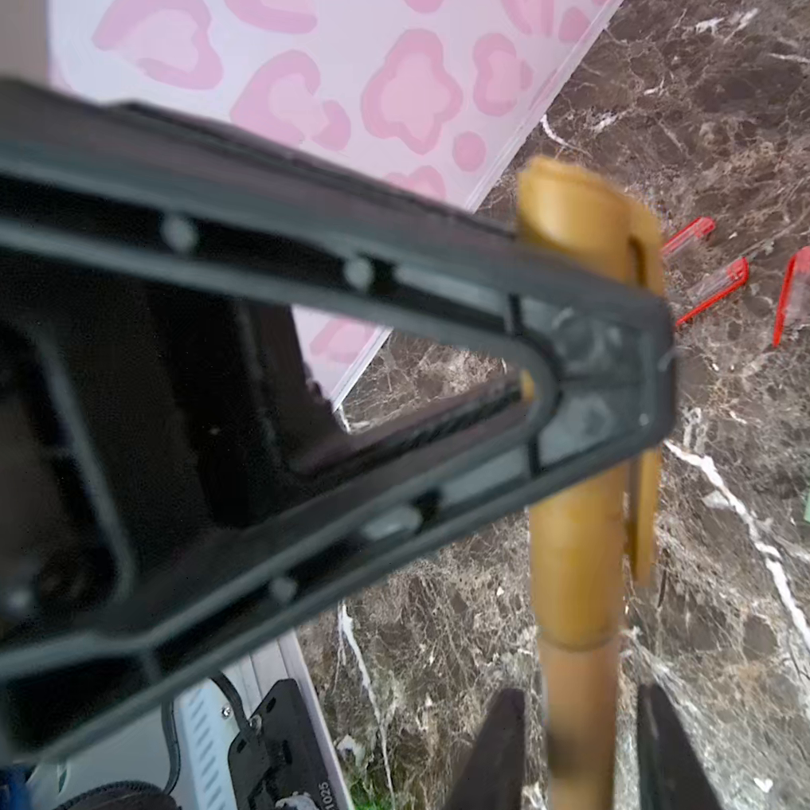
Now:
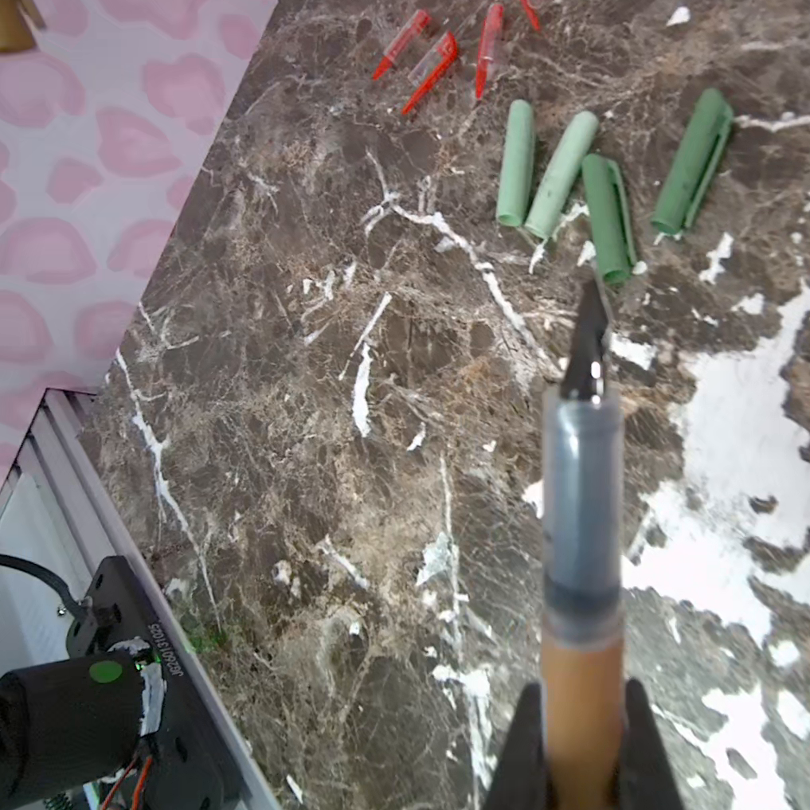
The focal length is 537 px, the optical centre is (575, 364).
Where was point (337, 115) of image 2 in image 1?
hidden
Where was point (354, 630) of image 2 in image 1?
out of view
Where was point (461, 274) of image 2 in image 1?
[736, 546]
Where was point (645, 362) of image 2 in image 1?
out of view
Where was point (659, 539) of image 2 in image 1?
out of view
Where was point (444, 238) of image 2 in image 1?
[716, 492]
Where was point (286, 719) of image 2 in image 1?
out of view
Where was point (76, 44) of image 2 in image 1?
[337, 155]
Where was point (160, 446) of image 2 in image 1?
hidden
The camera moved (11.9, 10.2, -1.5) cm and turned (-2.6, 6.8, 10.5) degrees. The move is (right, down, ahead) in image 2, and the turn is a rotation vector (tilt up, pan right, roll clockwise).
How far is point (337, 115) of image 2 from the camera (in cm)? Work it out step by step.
Same point in image 1: hidden, so can't triangulate
Depth ≈ 36.6 cm
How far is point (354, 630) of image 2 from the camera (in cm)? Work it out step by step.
Same point in image 1: out of view, so can't triangulate
Depth ≈ 27.1 cm
